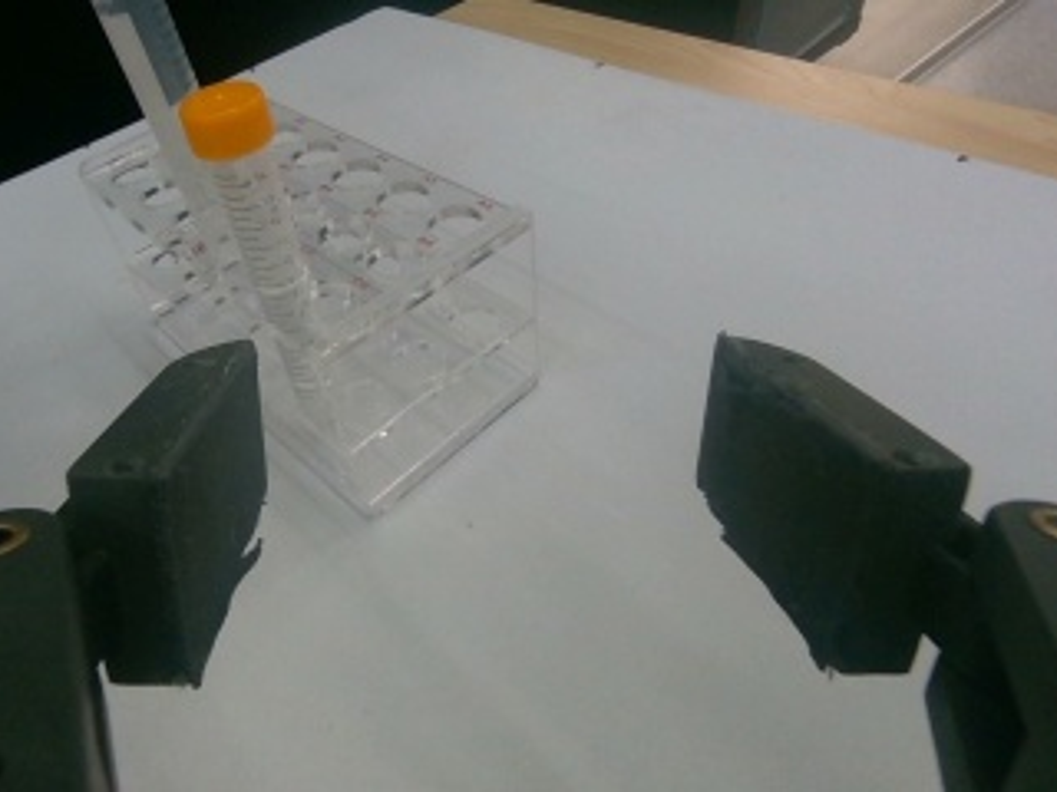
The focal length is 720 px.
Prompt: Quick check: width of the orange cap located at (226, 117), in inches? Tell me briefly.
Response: Just about 0.8 inches.

